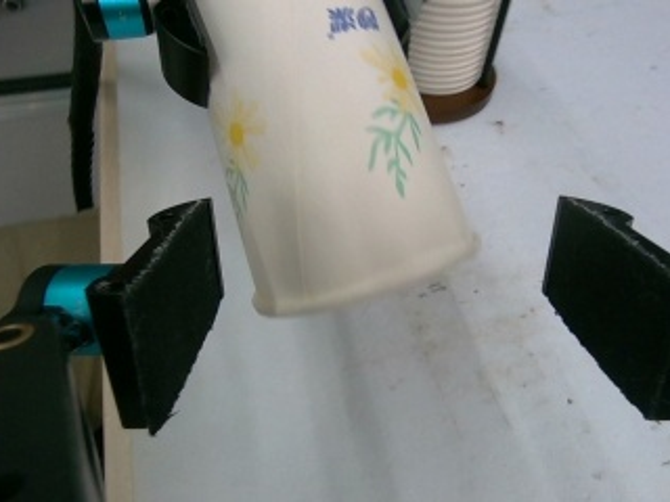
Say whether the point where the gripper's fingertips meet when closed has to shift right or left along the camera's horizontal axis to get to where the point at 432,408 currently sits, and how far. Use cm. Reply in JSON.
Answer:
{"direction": "right", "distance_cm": 3.4}

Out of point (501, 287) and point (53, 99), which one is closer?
point (501, 287)

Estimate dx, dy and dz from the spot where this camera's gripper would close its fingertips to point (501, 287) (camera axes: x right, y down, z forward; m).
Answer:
(0.079, 0.014, 0.134)

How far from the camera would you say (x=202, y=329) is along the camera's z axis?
0.320ft

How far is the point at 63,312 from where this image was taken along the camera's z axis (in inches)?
3.08

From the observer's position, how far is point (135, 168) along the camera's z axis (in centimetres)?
30.0

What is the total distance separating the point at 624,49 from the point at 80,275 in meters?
0.44

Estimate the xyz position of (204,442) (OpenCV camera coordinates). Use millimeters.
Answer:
(-58, 85, 204)

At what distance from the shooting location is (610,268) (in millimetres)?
83

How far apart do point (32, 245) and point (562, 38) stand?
18.94 inches

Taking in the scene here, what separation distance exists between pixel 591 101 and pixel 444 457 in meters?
0.28

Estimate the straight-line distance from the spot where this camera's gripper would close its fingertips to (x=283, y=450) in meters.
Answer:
0.13

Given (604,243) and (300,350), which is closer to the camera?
(604,243)

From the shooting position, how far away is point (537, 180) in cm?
28.9

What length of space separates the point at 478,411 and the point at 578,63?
0.30 metres

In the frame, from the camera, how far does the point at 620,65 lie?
35.8 centimetres

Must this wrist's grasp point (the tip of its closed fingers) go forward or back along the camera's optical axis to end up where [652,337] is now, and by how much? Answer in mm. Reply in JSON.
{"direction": "back", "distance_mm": 38}

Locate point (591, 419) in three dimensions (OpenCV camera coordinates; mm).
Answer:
(119, 78, 206)

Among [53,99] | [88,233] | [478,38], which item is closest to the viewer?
[478,38]

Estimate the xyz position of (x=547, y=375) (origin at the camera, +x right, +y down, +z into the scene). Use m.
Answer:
(0.103, 0.061, 0.218)

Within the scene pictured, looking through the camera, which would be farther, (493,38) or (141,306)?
(493,38)

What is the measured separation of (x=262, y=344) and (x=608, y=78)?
1.090 ft

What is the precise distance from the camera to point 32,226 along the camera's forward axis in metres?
0.40

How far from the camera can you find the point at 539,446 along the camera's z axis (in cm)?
20.0

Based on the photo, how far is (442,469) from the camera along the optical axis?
7.71 inches

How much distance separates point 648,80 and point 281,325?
342 millimetres

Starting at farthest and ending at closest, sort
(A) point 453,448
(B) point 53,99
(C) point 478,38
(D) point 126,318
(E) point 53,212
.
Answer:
(B) point 53,99 > (E) point 53,212 > (C) point 478,38 > (A) point 453,448 > (D) point 126,318
